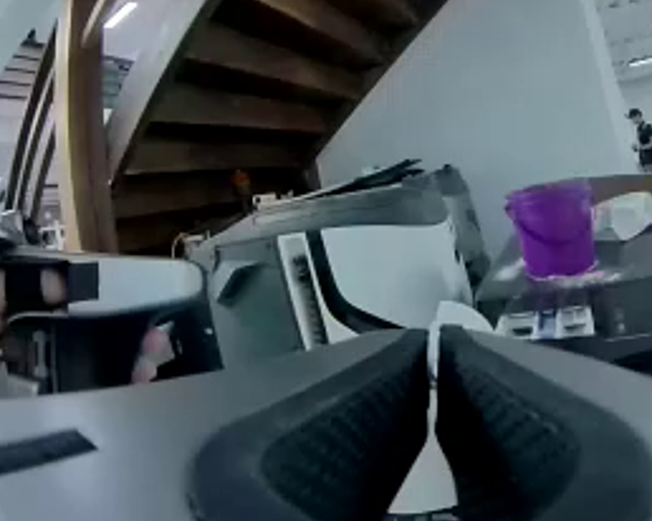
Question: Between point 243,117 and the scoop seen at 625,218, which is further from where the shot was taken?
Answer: point 243,117

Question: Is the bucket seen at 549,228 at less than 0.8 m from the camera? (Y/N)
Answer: Y

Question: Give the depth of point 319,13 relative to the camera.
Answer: 1.42 m

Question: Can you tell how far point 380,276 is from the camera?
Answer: 0.90 m

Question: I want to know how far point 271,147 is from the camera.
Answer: 2.18 m

